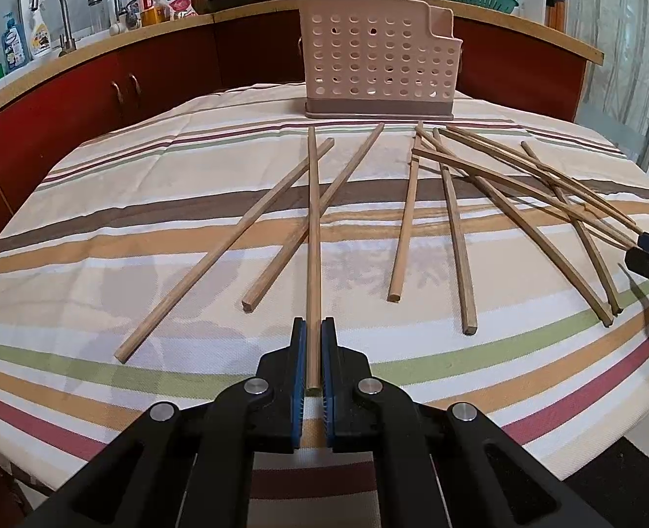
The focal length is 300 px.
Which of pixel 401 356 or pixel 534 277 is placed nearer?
pixel 401 356

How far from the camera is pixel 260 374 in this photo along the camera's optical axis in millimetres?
86

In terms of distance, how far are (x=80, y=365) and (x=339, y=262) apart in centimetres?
15.7

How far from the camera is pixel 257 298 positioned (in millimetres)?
145

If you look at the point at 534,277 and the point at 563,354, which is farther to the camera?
the point at 534,277

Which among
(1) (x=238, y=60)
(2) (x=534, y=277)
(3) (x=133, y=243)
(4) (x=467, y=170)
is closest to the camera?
(2) (x=534, y=277)

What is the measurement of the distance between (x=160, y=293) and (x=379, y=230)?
134 millimetres

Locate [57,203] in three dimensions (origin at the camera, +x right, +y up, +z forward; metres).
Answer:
(-0.297, 0.064, 0.232)

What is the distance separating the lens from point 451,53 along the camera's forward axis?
0.257m

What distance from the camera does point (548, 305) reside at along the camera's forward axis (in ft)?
0.446

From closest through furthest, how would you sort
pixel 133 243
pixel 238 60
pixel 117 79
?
pixel 133 243
pixel 117 79
pixel 238 60

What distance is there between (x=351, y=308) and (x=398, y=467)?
9.4cm

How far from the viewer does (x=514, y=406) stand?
0.102 meters

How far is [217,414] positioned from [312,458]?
0.170 ft

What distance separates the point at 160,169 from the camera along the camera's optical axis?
0.252 meters

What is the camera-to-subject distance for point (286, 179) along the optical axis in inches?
8.52

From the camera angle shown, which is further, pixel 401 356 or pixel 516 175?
pixel 516 175

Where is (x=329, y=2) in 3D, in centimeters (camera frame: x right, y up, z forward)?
(0.8, 25.8, 21.6)

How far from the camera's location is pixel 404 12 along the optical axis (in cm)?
22.1

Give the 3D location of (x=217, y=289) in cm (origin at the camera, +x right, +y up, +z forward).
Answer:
(-5.6, -1.4, 15.3)

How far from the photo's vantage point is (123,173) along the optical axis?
0.257 meters

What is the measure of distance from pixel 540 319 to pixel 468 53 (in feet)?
2.310

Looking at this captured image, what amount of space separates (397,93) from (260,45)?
692mm
